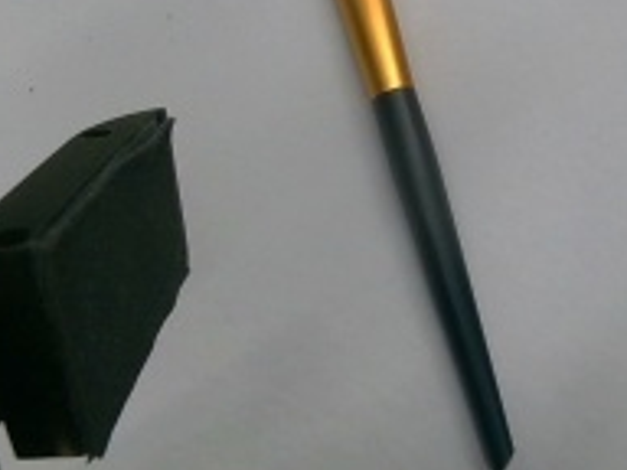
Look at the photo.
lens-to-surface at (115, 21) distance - 206 millimeters
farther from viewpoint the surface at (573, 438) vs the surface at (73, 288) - the surface at (573, 438)
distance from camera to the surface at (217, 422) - 181 millimeters
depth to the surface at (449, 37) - 206 millimeters
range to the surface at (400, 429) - 181 millimeters
